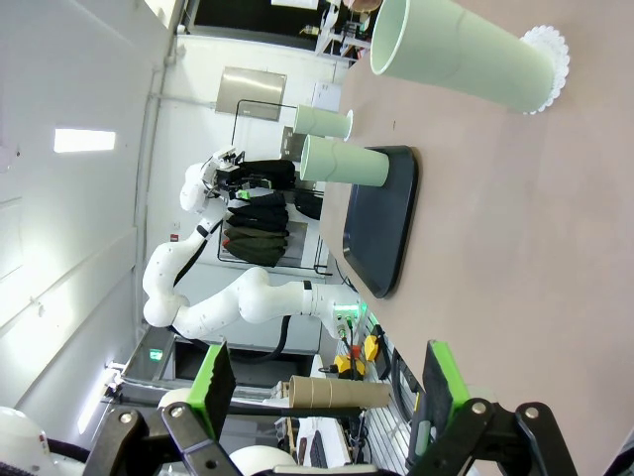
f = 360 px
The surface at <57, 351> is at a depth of 2.25 meters.
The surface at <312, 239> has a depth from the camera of 4.71 meters.
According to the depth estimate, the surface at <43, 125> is 1.78 meters from the camera.
